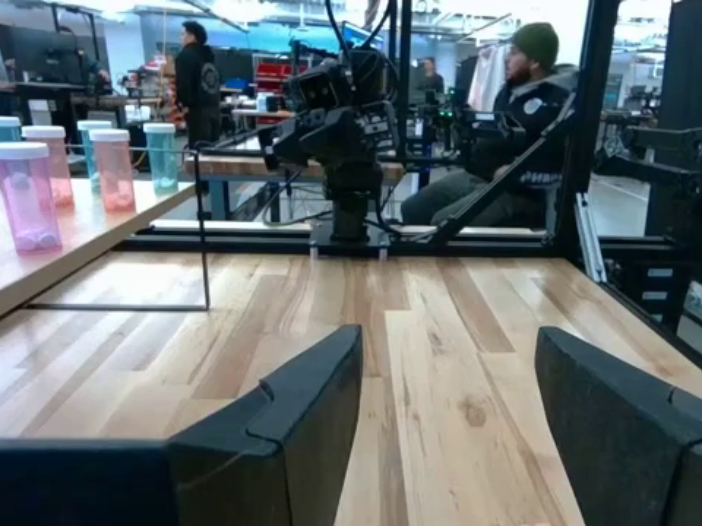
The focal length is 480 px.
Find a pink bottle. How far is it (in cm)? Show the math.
Location: (21, 158)
Opposite edges: (17, 141), (31, 252)
Apparent size = √((31 − 17)² + (252 − 141)²) = 112 px
Real size ≈ 6.3 cm
Depth = focal length × real size / apparent size = 480 × 6.3 / 112 = 27.0 cm
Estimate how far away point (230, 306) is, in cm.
56.4
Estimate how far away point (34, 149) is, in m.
0.265
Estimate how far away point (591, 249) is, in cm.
73.8
